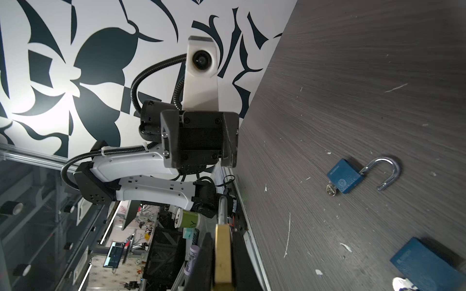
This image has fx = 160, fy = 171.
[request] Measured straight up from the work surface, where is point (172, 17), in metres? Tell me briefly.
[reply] It's 0.351m up.
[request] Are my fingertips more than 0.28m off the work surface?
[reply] no
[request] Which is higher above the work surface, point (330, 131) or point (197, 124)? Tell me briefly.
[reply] Point (197, 124) is higher.
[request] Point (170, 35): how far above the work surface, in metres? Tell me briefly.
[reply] Its height is 0.344m.
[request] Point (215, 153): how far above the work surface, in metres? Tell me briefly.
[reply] It's 0.199m up.
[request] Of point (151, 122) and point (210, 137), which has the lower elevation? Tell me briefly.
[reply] It's point (210, 137).
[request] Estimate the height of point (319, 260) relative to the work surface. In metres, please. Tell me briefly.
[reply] It's 0.000m up.
